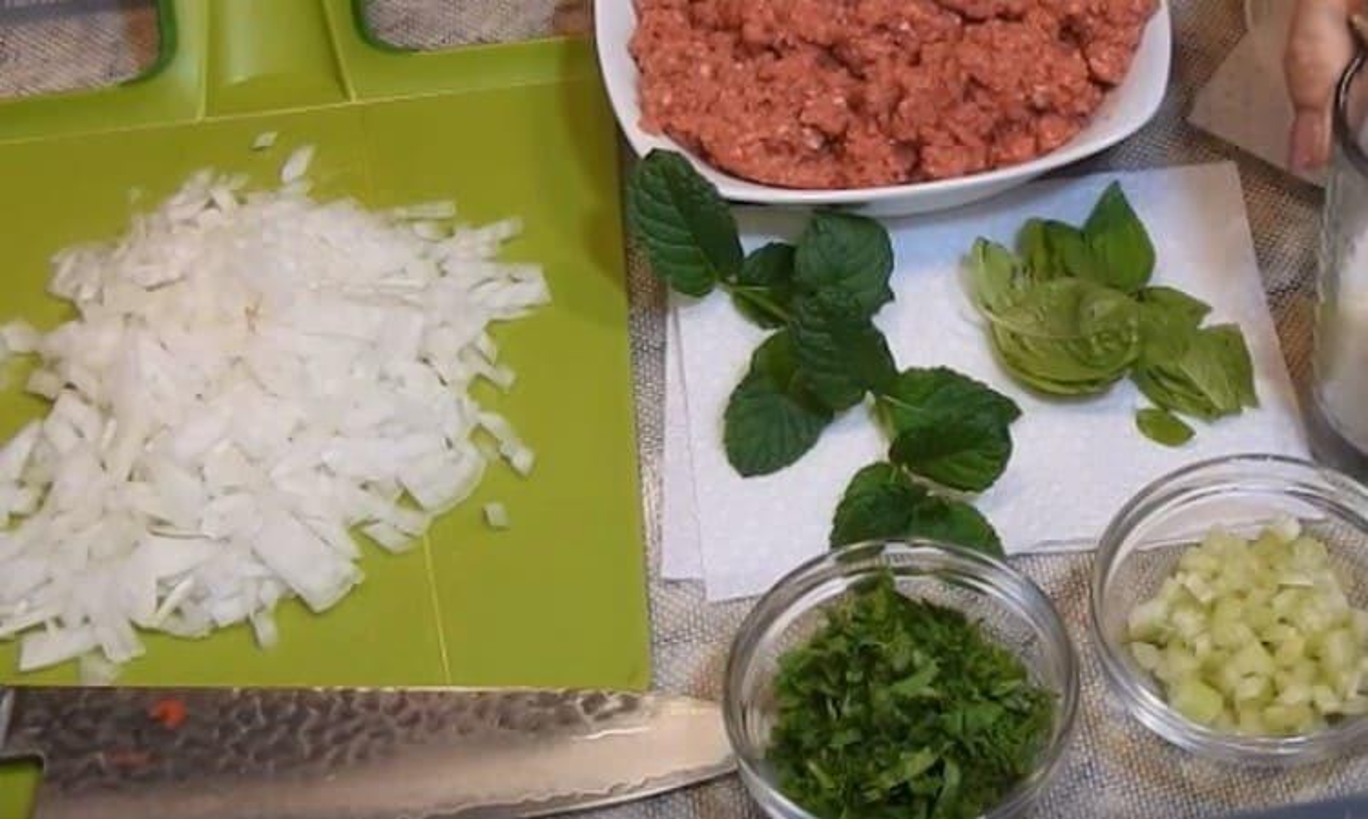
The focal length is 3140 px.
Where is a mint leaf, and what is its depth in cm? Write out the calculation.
Location: (905, 513)
Edges: (841, 500), (996, 533)
Span in the image = sqrt((996 - 841)^2 + (533 - 500)^2) = 158 px
Real span ≈ 5.0 cm
Depth = focal length * real span / span in the image = 3140 * 5.0 / 158 = 99.4 cm
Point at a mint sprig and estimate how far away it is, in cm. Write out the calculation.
Location: (832, 356)
Edges: (642, 159), (1000, 549)
Span in the image = sqrt((1000 - 642)^2 + (549 - 159)^2) = 529 px
Real span ≈ 17.4 cm
Depth = focal length * real span / span in the image = 3140 * 17.4 / 529 = 103.3 cm
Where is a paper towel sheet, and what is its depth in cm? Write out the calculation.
Location: (949, 334)
Edges: (670, 482), (1261, 290)
Span in the image = sqrt((1261 - 670)^2 + (482 - 290)^2) = 621 px
Real span ≈ 20.5 cm
Depth = focal length * real span / span in the image = 3140 * 20.5 / 621 = 103.7 cm
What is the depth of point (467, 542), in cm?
103.9
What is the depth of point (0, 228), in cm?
115.1
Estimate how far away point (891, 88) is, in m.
1.059
